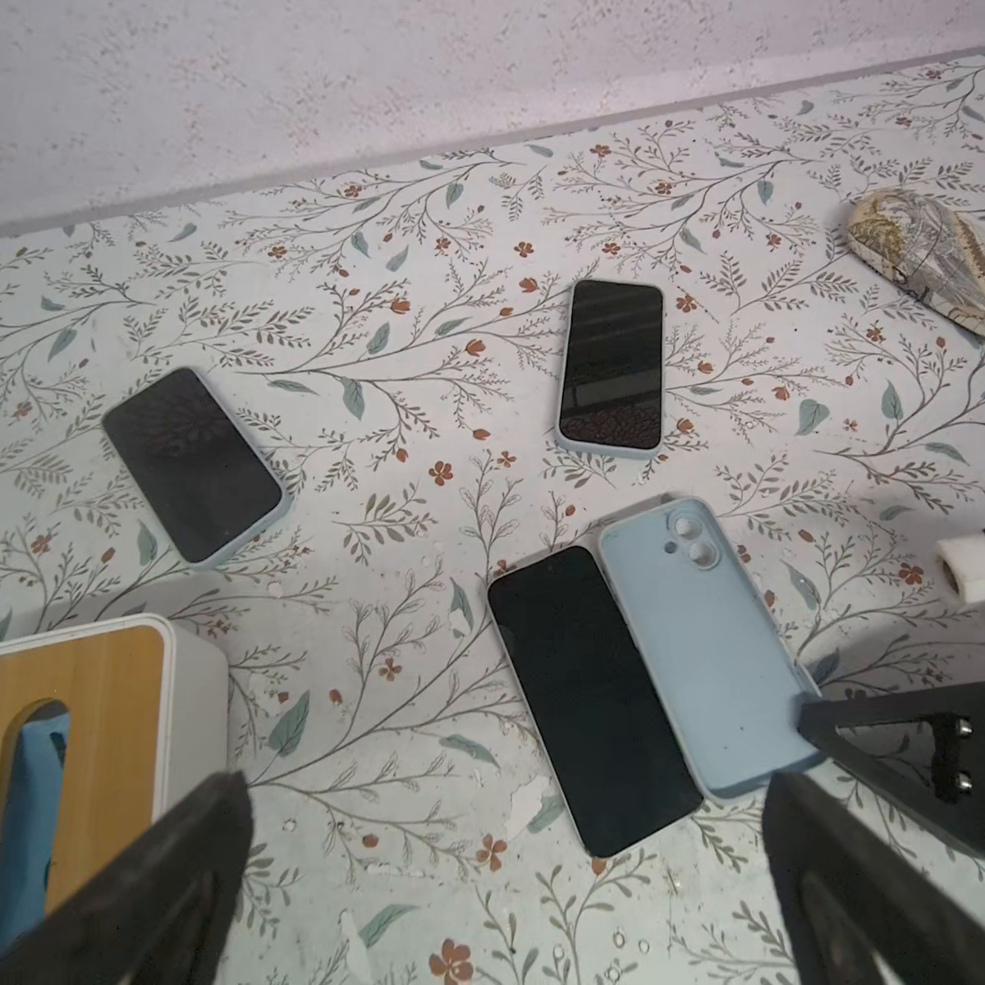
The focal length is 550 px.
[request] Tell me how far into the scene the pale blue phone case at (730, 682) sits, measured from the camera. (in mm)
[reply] 302
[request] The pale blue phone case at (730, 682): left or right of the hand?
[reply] right
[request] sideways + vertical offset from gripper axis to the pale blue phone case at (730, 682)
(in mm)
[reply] right by 118, down by 138
